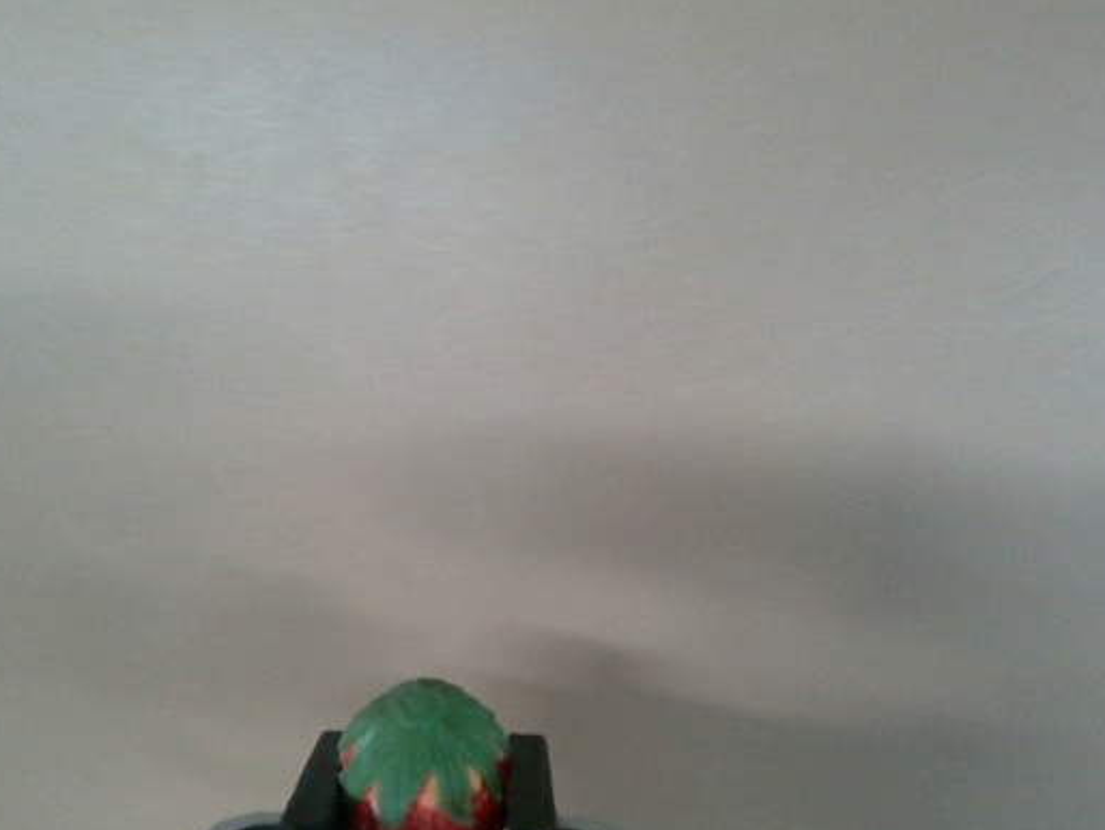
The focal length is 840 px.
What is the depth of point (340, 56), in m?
0.196
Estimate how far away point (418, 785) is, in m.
0.127
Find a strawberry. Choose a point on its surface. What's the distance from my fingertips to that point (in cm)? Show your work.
Where the fingertips would meet: at (436, 783), depth: about 16.4 cm
Strawberry: at (422, 751), depth: about 13.0 cm
Ahead = object depth - fingertip depth = 13.0 - 16.4 = -3.4 cm
Right of the fingertips: about 0.0 cm
Down from the fingertips: about -1.7 cm
Distance = sqrt(ahead^2 + right^2 + down^2) = sqrt((-3.4)^2 + 0.0^2 + (-1.7)^2) = 3.8 cm
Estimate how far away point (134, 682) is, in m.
0.235
